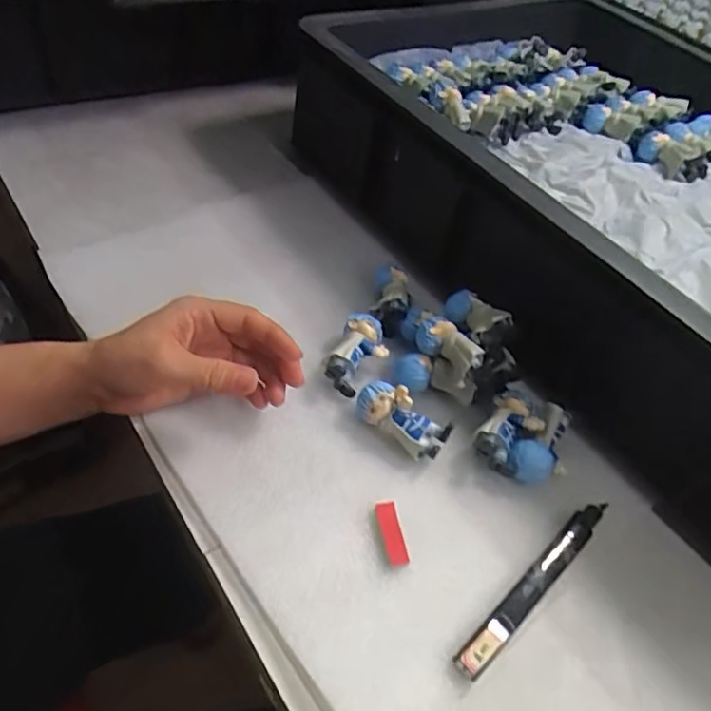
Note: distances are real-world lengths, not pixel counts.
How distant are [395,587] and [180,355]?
176 millimetres

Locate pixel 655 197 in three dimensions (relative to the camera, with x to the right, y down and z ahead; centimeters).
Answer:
(25.2, -13.3, 49.0)

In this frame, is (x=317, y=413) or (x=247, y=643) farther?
(x=317, y=413)

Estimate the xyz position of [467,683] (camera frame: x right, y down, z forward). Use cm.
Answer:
(5.6, 16.5, 29.4)

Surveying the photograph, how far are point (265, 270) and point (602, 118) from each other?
0.386m

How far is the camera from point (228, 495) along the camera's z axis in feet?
1.108

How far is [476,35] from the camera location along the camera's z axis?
62.3 cm

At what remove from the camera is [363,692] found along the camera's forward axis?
0.919ft

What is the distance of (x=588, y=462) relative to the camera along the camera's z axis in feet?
1.266

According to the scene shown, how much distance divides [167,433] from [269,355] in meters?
0.079

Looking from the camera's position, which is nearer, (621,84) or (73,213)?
(73,213)

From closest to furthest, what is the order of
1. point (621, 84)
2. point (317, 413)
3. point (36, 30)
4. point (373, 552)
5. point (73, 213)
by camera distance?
point (373, 552) < point (317, 413) < point (73, 213) < point (36, 30) < point (621, 84)

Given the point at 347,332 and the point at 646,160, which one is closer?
the point at 347,332

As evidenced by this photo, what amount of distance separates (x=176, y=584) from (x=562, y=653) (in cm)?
38.4

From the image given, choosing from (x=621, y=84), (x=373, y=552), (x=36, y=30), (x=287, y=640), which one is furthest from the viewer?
(x=621, y=84)

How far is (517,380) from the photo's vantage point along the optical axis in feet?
1.342

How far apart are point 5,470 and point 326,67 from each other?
95.5cm

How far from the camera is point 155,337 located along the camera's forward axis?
33.1cm

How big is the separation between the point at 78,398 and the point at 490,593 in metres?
0.261

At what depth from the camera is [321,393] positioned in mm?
397

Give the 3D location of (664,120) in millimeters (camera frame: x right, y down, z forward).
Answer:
(313, -238, 590)

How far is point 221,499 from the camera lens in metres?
0.335

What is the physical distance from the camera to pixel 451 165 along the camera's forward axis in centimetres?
42.2
